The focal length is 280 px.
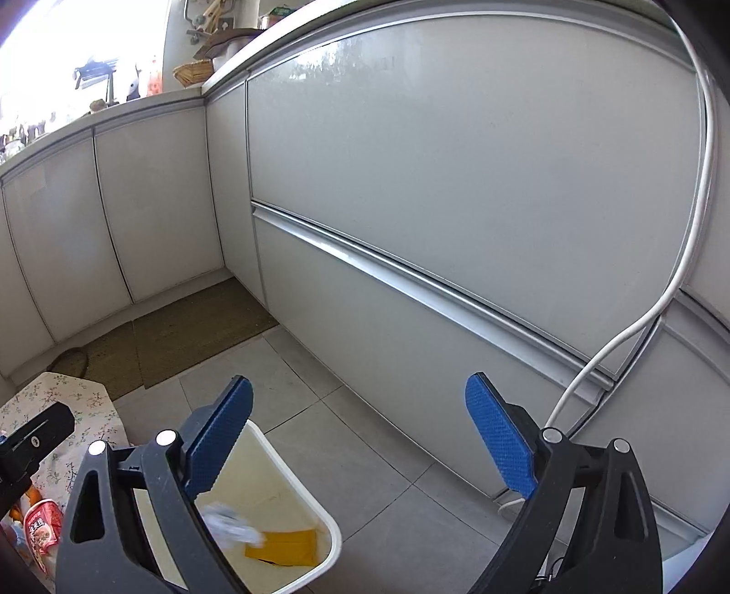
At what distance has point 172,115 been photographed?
0.593 meters

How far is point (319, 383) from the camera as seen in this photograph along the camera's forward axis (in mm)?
685

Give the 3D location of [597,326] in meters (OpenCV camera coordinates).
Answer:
(0.206, 0.021, 0.178)

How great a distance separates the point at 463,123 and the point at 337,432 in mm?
595

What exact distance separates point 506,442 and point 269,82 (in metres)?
0.583

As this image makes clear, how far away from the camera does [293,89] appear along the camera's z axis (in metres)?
0.346

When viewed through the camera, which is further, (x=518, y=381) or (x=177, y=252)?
(x=177, y=252)

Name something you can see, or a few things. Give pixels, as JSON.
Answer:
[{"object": "white cable", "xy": [687, 253]}]

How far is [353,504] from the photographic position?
0.435 meters

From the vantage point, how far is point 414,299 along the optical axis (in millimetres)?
333

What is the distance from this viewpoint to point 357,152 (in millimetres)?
313

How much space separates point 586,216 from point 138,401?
945 millimetres

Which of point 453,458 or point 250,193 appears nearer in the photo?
point 453,458

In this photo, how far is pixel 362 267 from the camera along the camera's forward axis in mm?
386

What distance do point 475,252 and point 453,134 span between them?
0.116m

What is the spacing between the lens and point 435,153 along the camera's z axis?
240mm

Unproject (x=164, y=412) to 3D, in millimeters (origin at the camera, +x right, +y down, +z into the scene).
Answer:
(-498, 283, 554)

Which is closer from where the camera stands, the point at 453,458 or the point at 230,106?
the point at 453,458
